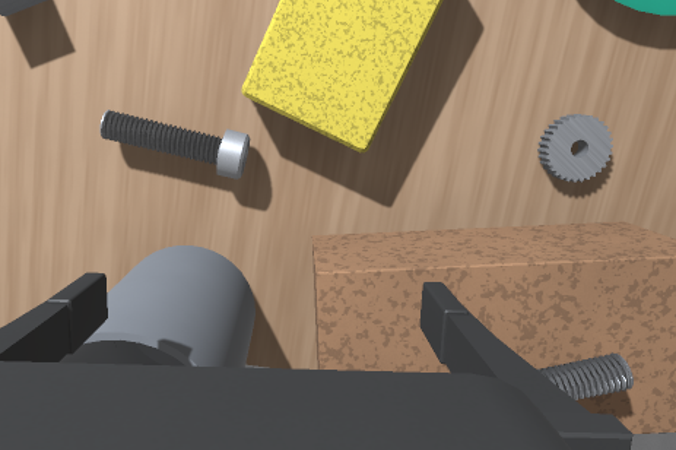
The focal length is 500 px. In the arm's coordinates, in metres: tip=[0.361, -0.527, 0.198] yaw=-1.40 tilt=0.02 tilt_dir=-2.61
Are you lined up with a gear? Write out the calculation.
Gear: at (586, 154)
Going straight down, the gripper lands at: (280, 210)
Error right in the image ≈ 0.165 m
Error up in the image ≈ 0.038 m
Image right, in the arm's axes = (cos(yaw), sin(yaw)) = (cos(-1.40), sin(-1.40)) = (0.170, -0.985)
Image up, in the arm's axes = (-sin(yaw), cos(yaw)) = (0.985, 0.170)
Move = error right × image right + error up × image up = 0.165 × (0.170, -0.985) + 0.038 × (0.985, 0.170) = (0.065, -0.156) m
Goal = tip + move = (0.361, -0.527) + (0.065, -0.156) = (0.426, -0.683) m
Length of the move = √(0.065² + (-0.156)²) = 0.169 m
Lined up (within 0.02 m)? 0.169 ≥ 0.02, so no
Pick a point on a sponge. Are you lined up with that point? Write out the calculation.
Sponge: at (352, 15)
Going straight down, the gripper lands at: (280, 210)
Error right in the image ≈ 0.033 m
Error up in the image ≈ 0.101 m
Image right, in the arm's axes = (cos(yaw), sin(yaw)) = (cos(-1.40), sin(-1.40)) = (0.170, -0.985)
Image up, in the arm's axes = (-sin(yaw), cos(yaw)) = (0.985, 0.170)
Move = error right × image right + error up × image up = 0.033 × (0.170, -0.985) + 0.101 × (0.985, 0.170) = (0.105, -0.015) m
Goal = tip + move = (0.361, -0.527) + (0.105, -0.015) = (0.466, -0.542) m
Length of the move = √(0.105² + (-0.015)²) = 0.106 m
Lined up (within 0.02 m)? 0.106 ≥ 0.02, so no
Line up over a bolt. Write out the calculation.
Bolt: at (180, 142)
Going straight down, the gripper lands at: (280, 210)
Error right in the image ≈ -0.051 m
Error up in the image ≈ 0.038 m
Image right, in the arm's axes = (cos(yaw), sin(yaw)) = (cos(-1.40), sin(-1.40)) = (0.170, -0.985)
Image up, in the arm's axes = (-sin(yaw), cos(yaw)) = (0.985, 0.170)
Move = error right × image right + error up × image up = -0.051 × (0.170, -0.985) + 0.038 × (0.985, 0.170) = (0.029, 0.057) m
Goal = tip + move = (0.361, -0.527) + (0.029, 0.057) = (0.390, -0.470) m
Length of the move = √(0.029² + 0.057²) = 0.064 m
Lined up before the move (within 0.02 m)? 0.064 ≥ 0.02, so no
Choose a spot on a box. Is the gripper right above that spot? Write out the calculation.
Box: at (529, 304)
Going straight down, the gripper lands at: (280, 210)
Error right in the image ≈ 0.116 m
Error up in the image ≈ -0.027 m
Image right, in the arm's axes = (cos(yaw), sin(yaw)) = (cos(-1.40), sin(-1.40)) = (0.170, -0.985)
Image up, in the arm's axes = (-sin(yaw), cos(yaw)) = (0.985, 0.170)
Move = error right × image right + error up × image up = 0.116 × (0.170, -0.985) + (-0.027) × (0.985, 0.170) = (-0.007, -0.119) m
Goal = tip + move = (0.361, -0.527) + (-0.007, -0.119) = (0.354, -0.646) m
Length of the move = √((-0.007)² + (-0.119)²) = 0.119 m
Lined up (within 0.02 m)? 0.119 ≥ 0.02, so no
